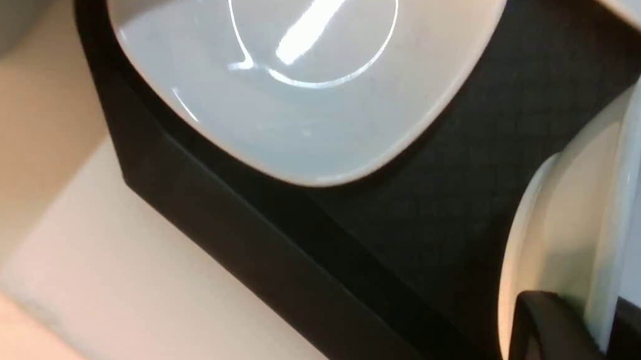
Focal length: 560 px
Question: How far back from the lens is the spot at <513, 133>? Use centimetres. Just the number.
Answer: 21.7

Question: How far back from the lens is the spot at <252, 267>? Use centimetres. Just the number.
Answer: 21.3

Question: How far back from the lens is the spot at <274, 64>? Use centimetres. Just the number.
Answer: 21.9

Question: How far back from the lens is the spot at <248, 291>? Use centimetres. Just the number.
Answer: 23.9

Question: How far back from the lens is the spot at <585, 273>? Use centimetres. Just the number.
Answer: 10.1

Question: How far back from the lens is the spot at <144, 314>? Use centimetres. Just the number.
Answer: 24.4

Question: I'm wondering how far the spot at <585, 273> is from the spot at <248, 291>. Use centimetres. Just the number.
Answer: 16.1

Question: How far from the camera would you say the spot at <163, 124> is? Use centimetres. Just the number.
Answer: 21.2

